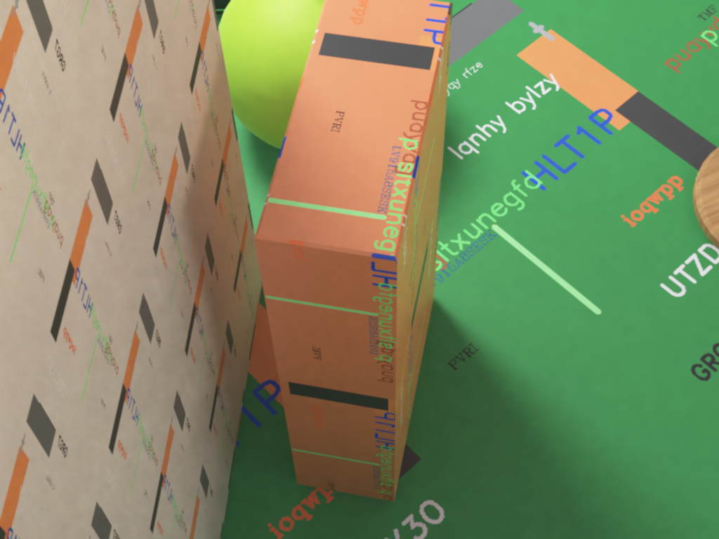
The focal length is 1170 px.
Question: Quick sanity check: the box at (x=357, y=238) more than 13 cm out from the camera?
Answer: yep

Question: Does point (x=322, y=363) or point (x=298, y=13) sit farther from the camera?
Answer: point (x=298, y=13)

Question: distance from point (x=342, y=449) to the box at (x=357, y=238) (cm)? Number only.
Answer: 12.5

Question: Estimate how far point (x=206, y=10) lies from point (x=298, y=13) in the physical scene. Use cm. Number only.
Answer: 12.3

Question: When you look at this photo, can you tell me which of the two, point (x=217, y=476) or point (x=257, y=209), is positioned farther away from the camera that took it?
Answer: point (x=257, y=209)

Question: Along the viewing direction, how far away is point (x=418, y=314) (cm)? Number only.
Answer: 39.4

